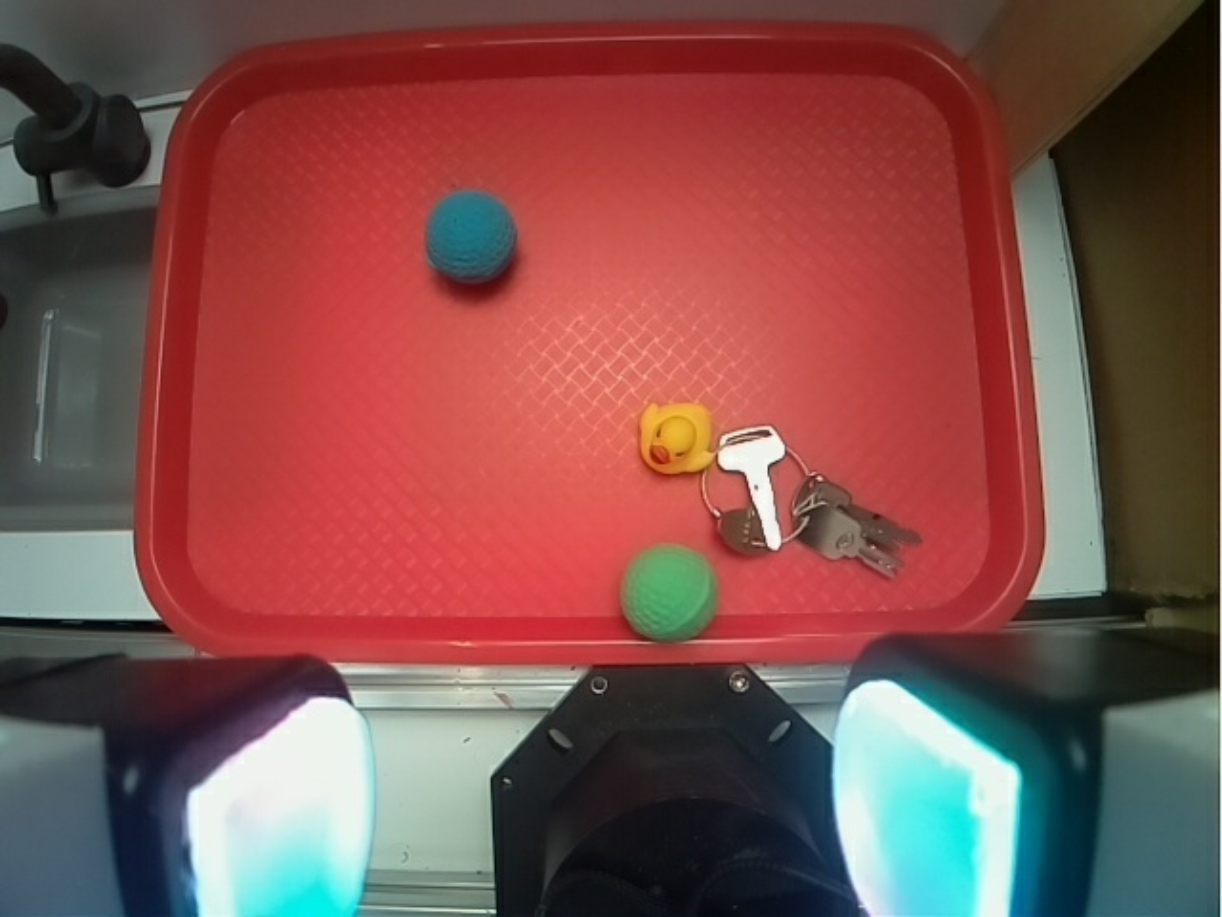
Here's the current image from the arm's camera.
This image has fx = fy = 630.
To push the green ball at pixel column 667, row 591 away from the blue dimpled ball at pixel column 472, row 235, should I put my hand on the right or left side of the green ball at pixel column 667, row 591, as seen from the camera? Answer: Left.
Seen from the camera, does reaching the blue dimpled ball at pixel column 472, row 235 from its left put the hand between the green ball at pixel column 667, row 591 and the blue dimpled ball at pixel column 472, row 235? Answer: No.
